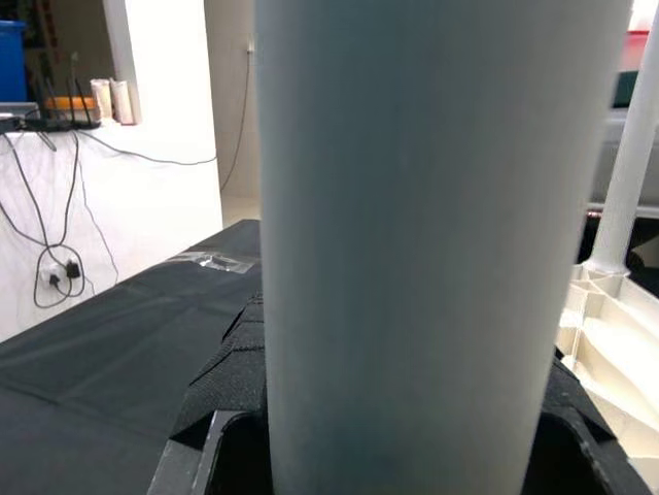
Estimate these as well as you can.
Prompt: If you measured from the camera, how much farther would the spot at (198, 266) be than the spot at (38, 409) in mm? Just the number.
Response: 352

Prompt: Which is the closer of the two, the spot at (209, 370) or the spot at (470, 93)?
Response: spot at (470, 93)

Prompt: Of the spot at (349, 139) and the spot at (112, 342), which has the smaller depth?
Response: spot at (349, 139)

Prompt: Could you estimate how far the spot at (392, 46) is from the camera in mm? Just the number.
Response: 43

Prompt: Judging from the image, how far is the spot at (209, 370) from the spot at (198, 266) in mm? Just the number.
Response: 684

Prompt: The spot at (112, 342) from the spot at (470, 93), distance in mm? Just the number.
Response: 524

